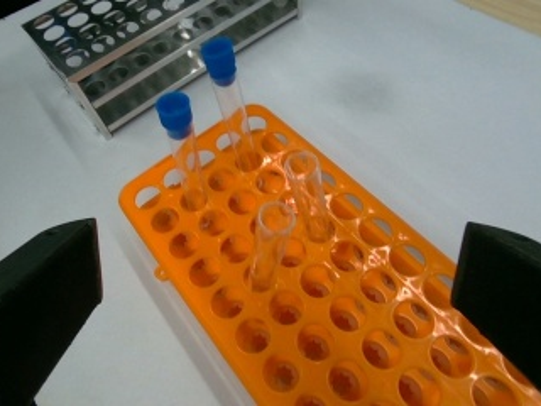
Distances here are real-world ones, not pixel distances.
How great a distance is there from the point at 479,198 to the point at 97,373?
0.288m

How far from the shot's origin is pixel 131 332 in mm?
241

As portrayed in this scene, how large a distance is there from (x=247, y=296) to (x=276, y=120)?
0.126 meters

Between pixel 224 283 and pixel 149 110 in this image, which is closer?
pixel 224 283

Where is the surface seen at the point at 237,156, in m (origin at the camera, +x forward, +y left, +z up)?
(0.237, 0.022, 0.030)

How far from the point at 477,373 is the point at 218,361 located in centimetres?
14.0

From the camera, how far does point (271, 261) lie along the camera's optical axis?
188mm

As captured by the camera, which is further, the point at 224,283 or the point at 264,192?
the point at 264,192

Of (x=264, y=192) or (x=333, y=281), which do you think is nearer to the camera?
(x=333, y=281)

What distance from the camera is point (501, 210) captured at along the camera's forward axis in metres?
0.269

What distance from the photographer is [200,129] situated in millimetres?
327

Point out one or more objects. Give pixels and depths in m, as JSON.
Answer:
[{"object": "orange rack", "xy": [320, 312], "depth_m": 0.194}]

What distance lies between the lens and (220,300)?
0.202 m

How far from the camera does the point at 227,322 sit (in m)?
0.193

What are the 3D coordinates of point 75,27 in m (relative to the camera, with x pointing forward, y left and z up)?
(0.296, 0.165, 0.148)

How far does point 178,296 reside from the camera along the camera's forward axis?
0.252 m

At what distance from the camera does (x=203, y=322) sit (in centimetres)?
19.5

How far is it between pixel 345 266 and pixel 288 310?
0.040 metres
